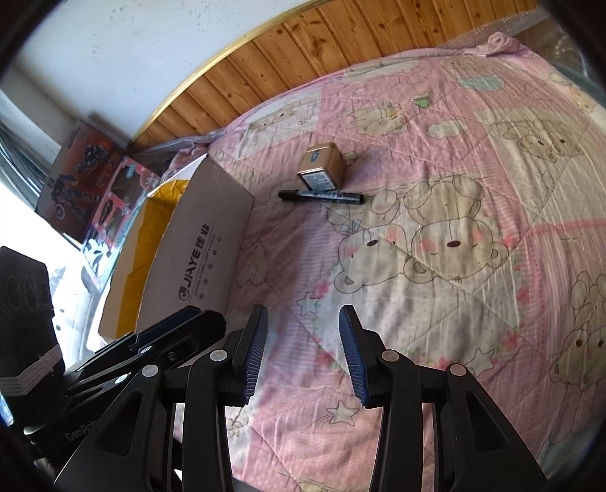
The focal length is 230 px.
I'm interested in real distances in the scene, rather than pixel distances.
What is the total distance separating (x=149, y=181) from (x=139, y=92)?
1.118 ft

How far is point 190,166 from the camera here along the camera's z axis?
33.2 centimetres

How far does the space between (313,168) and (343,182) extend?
49 millimetres

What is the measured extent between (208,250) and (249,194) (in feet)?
0.435

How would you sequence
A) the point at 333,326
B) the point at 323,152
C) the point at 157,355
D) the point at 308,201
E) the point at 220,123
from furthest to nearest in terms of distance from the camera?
the point at 220,123, the point at 308,201, the point at 323,152, the point at 333,326, the point at 157,355

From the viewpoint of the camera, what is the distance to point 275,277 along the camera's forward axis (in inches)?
11.38

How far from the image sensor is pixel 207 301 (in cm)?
28.4

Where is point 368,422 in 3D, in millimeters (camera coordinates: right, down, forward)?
(60, 152, 159)

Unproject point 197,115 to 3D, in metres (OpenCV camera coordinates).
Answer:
(-0.341, -0.449, 0.631)

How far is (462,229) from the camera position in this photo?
193 millimetres

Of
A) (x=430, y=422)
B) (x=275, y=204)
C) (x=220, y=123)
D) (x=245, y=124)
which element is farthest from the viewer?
(x=220, y=123)

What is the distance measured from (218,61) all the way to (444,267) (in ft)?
2.295

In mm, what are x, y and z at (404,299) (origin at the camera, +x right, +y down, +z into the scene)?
(96, 46, 198)

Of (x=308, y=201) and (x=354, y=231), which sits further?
(x=308, y=201)

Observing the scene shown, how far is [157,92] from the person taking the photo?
0.530 metres

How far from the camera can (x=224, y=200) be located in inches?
12.99

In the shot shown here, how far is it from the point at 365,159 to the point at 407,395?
0.306 metres

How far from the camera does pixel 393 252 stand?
22.5 centimetres

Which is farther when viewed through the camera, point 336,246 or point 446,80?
point 446,80

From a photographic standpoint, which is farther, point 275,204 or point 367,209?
point 275,204

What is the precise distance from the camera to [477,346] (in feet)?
0.467

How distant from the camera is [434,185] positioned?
0.757 ft

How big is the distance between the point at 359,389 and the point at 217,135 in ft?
2.680
